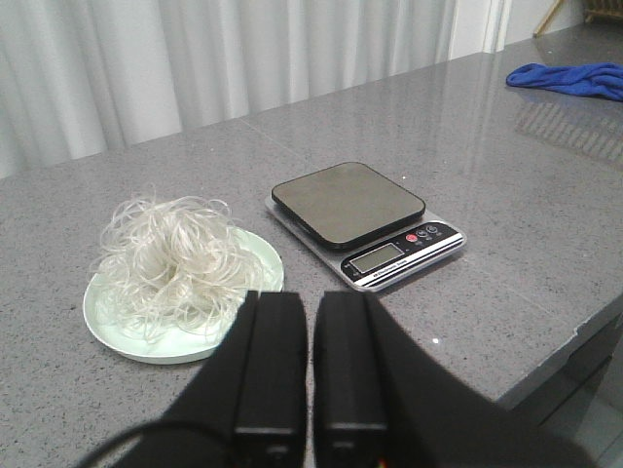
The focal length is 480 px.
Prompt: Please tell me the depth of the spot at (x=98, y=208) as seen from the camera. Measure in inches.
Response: Close to 24.0 inches.

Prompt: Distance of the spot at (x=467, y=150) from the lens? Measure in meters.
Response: Around 0.723 meters.

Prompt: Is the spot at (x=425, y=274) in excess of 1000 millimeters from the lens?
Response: no

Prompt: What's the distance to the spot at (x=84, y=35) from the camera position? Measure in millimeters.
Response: Roughly 691 millimeters.

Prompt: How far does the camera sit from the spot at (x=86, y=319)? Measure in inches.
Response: The depth is 16.3 inches.

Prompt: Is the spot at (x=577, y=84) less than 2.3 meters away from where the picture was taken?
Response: yes

